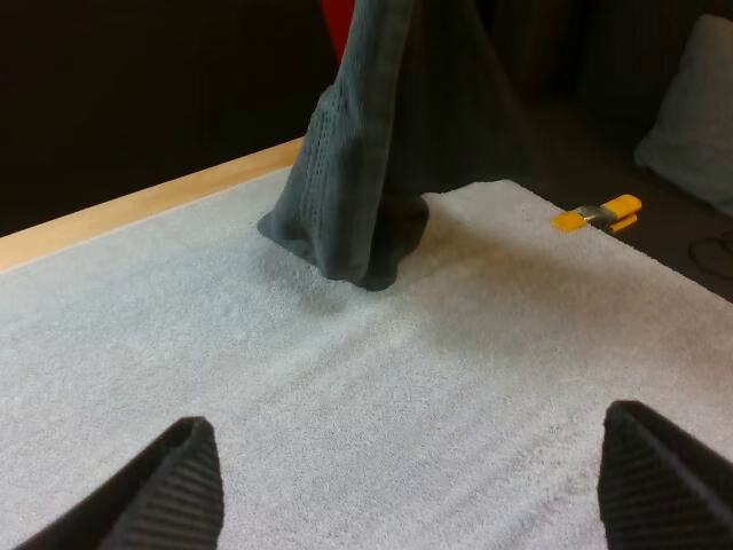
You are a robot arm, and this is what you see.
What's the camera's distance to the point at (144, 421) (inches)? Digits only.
20.8
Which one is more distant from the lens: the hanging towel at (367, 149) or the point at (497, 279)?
point at (497, 279)
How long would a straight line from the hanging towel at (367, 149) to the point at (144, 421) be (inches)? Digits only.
10.3
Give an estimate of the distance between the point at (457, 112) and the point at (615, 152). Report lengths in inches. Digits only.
37.9
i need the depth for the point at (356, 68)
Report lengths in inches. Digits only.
18.0
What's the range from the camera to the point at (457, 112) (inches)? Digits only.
20.6
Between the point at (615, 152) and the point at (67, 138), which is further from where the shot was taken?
point at (615, 152)
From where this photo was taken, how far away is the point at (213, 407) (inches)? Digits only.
21.4
